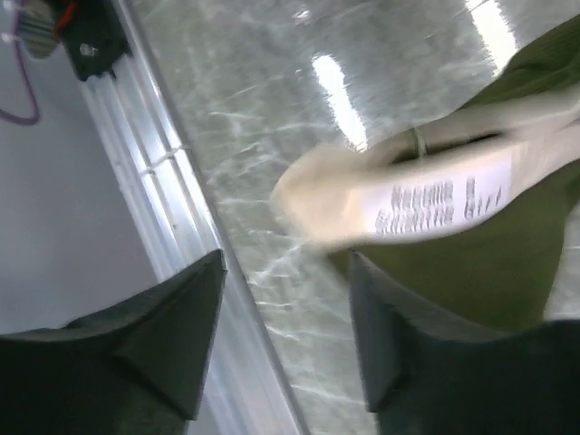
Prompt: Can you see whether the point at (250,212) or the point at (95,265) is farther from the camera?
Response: the point at (95,265)

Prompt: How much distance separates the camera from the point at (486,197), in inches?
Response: 6.0 in

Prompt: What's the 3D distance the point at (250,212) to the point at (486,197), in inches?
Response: 7.1 in

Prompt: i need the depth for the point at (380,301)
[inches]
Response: 3.6 in

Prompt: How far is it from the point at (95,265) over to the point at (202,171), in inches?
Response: 7.7 in

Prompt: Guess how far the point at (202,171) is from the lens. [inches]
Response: 12.0 in

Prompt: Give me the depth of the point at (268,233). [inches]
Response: 11.2 in

